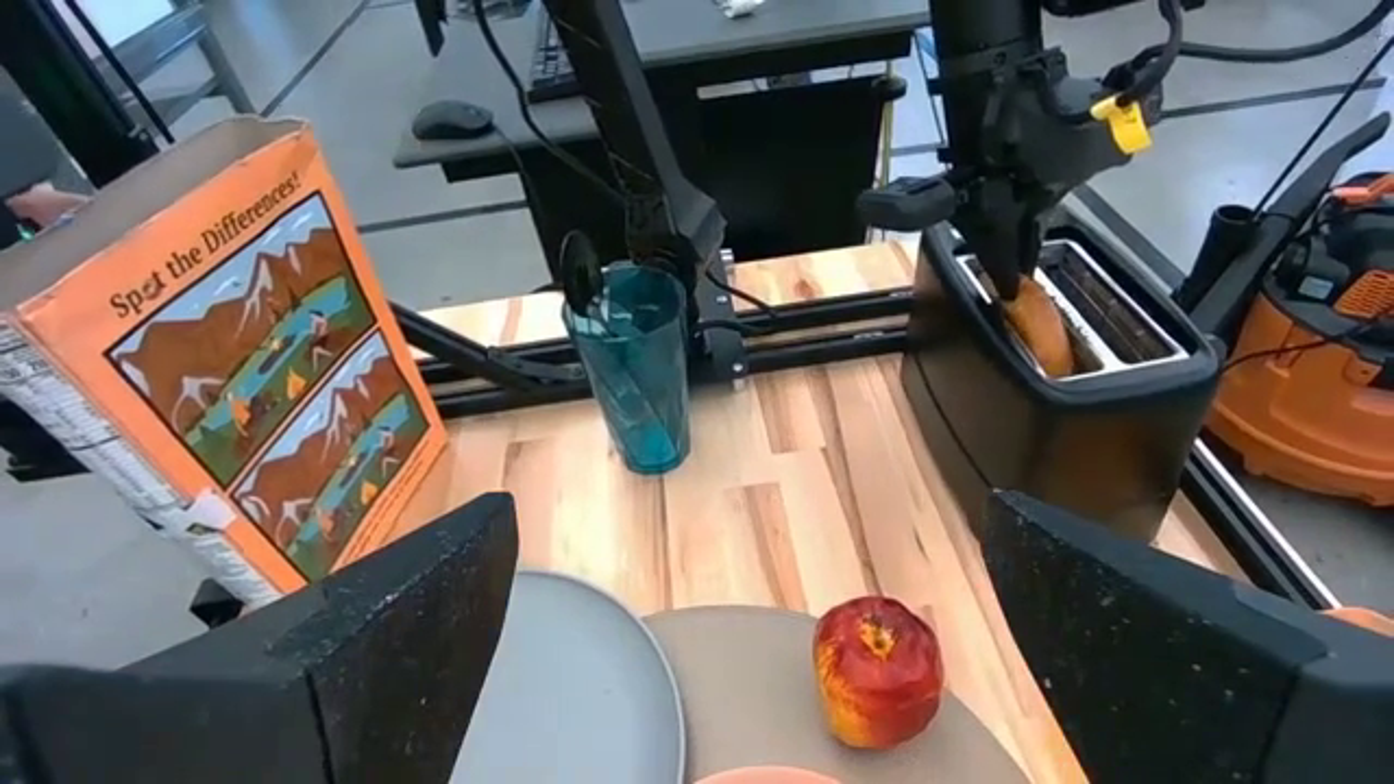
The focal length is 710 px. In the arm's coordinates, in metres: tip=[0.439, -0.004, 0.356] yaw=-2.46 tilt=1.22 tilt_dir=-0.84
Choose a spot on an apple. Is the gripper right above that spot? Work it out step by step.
Apple: pixel (878, 665)
Going straight down, the gripper lands: below the picture
Error right in the picture ≈ 0.058 m
Error up in the picture ≈ 0.121 m
Picture right, in the arm's axes = (cos(yaw), sin(yaw)) = (cos(-2.46), sin(-2.46)) = (-0.777, -0.630)
Picture up, in the arm's axes = (-sin(yaw), cos(yaw)) = (0.630, -0.777)
Move = error right × picture right + error up × picture up = 0.058 × (-0.777, -0.630) + 0.121 × (0.630, -0.777) = (0.031, -0.131) m
New position = tip + move = (0.439, -0.004) + (0.031, -0.131) = (0.470, -0.135) m
Distance to move = √(0.031² + (-0.131)²) = 0.135 m
Lined up (within 0.02 m)? 0.135 ≥ 0.02, so no
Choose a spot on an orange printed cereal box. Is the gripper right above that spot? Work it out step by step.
Orange printed cereal box: pixel (205, 358)
Going straight down, the gripper lands: below the picture
Error right in the picture ≈ -0.313 m
Error up in the picture ≈ 0.252 m
Picture right, in the arm's axes = (cos(yaw), sin(yaw)) = (cos(-2.46), sin(-2.46)) = (-0.777, -0.630)
Picture up, in the arm's axes = (-sin(yaw), cos(yaw)) = (0.630, -0.777)
Move = error right × picture right + error up × picture up = -0.313 × (-0.777, -0.630) + 0.252 × (0.630, -0.777) = (0.402, 0.001) m
New position = tip + move = (0.439, -0.004) + (0.402, 0.001) = (0.841, -0.003) m
Distance to move = √(0.402² + 0.001²) = 0.402 m
Lined up (within 0.02 m)? 0.402 ≥ 0.02, so no
